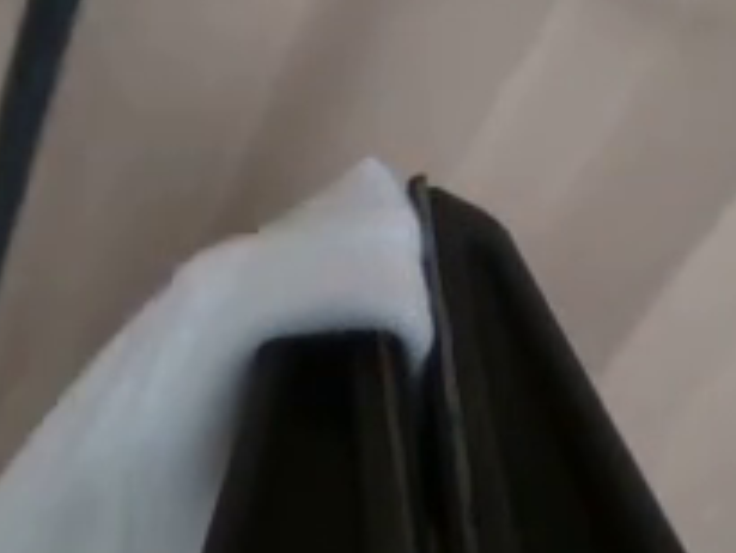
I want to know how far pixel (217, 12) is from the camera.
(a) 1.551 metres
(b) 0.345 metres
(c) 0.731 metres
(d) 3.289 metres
(c)
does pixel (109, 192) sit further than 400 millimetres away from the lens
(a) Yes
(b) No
(a)
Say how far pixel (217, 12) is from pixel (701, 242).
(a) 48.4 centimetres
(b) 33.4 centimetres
(b)
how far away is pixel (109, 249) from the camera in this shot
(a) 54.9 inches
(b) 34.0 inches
(b)
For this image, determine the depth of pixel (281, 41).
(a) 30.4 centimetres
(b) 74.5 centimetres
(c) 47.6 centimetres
(b)
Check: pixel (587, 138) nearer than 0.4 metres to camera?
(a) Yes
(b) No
(b)
